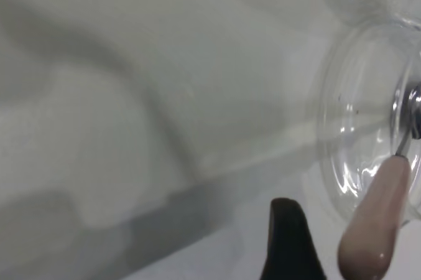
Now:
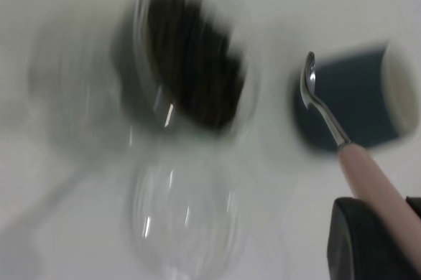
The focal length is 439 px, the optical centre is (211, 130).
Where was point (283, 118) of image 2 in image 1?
out of view
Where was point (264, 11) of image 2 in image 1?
out of view
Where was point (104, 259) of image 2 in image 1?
[294, 140]
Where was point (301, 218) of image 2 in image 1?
out of view
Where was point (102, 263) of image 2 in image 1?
[291, 143]
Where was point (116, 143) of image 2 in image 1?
out of view
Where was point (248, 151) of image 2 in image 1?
out of view
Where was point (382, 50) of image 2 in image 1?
out of view
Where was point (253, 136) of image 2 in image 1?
out of view
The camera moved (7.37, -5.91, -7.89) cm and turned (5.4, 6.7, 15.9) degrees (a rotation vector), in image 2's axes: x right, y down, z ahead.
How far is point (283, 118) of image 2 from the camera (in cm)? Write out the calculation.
Match in image 1: out of view, so can't triangulate
Estimated depth: about 39.6 cm
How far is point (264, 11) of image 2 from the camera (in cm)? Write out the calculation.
Match in image 1: out of view, so can't triangulate
Estimated depth: about 40.5 cm
